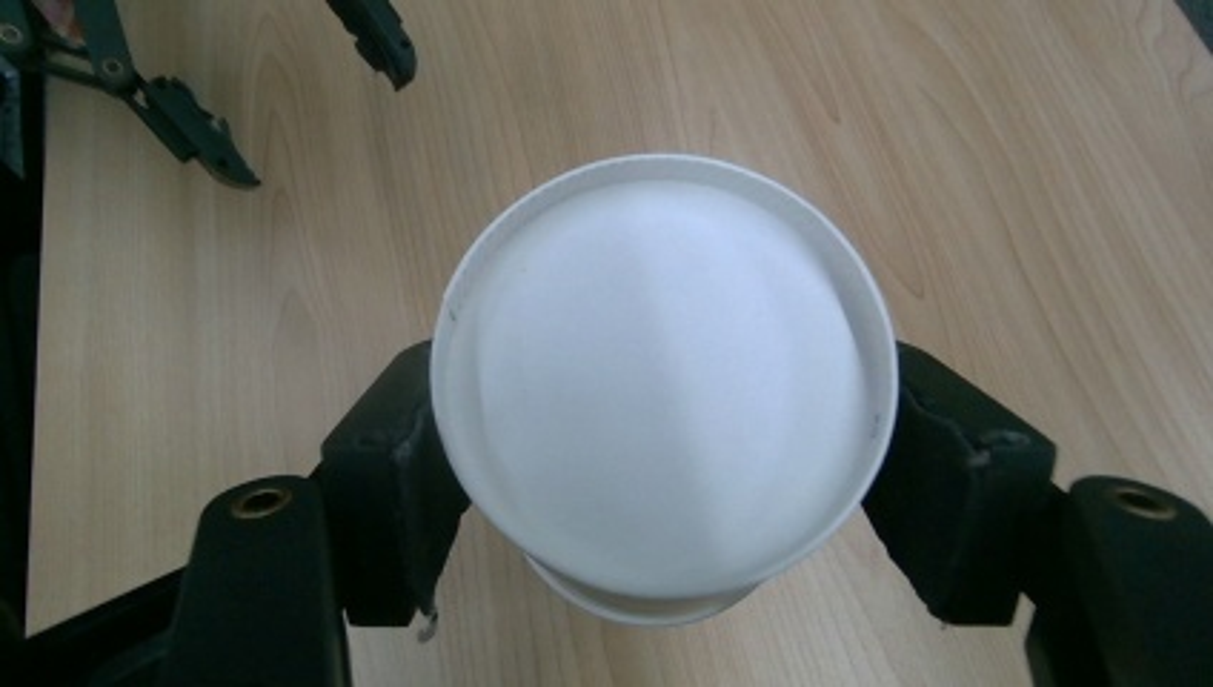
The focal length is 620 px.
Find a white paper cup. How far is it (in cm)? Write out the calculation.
Pixel: (662, 373)
Edge pixels: (512, 209), (819, 545)
Size in pixels = sqrt((819 - 512)^2 + (545 - 209)^2) = 455 px
True size: about 5.6 cm
Depth = focal length * true size / size in pixels = 620 * 5.6 / 455 = 7.6 cm
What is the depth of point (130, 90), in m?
0.19
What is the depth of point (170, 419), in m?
0.28
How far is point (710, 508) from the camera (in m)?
0.07
